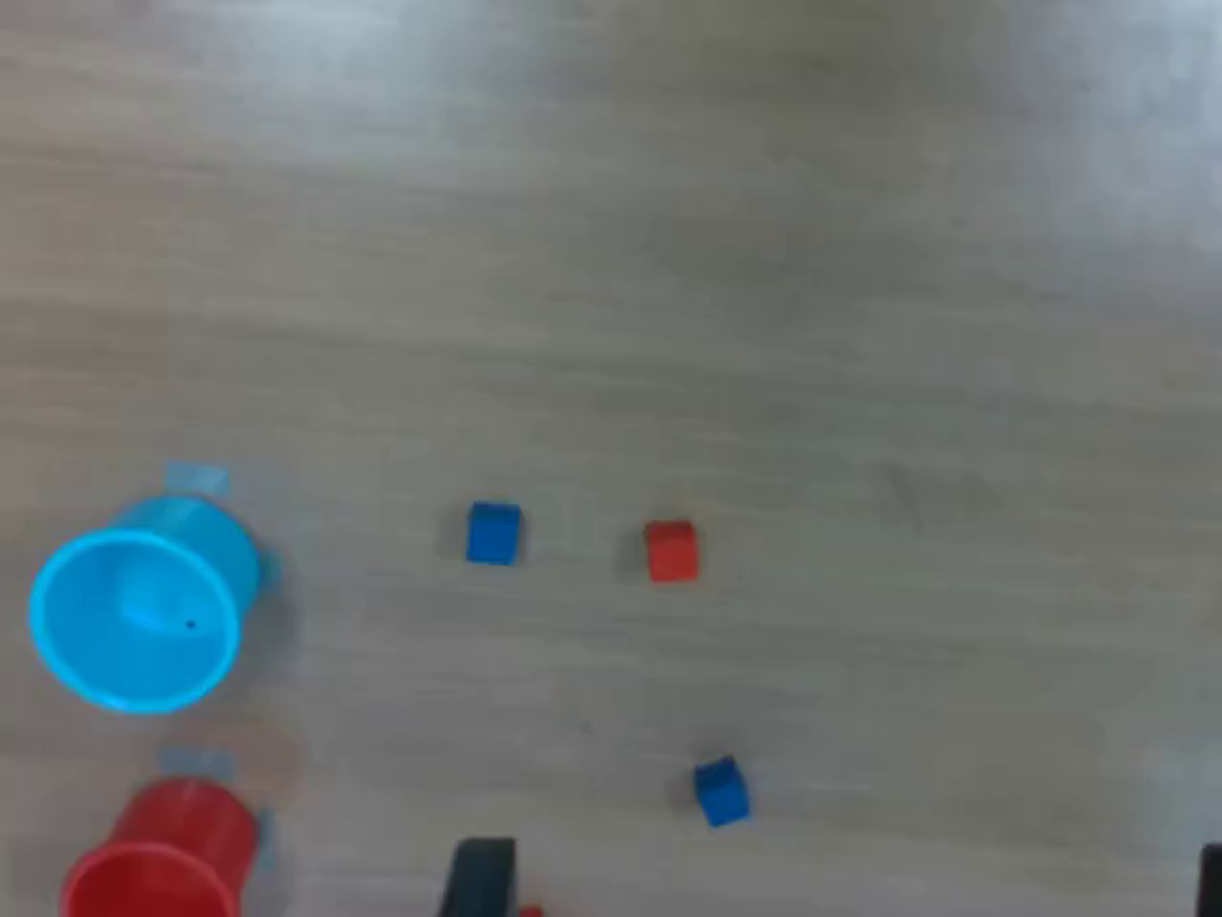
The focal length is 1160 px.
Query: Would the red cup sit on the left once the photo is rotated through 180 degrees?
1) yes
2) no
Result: 2) no
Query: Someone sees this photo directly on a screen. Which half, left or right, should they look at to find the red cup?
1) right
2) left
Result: 2) left
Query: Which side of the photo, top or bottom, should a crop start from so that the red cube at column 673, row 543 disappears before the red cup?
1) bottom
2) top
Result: 2) top
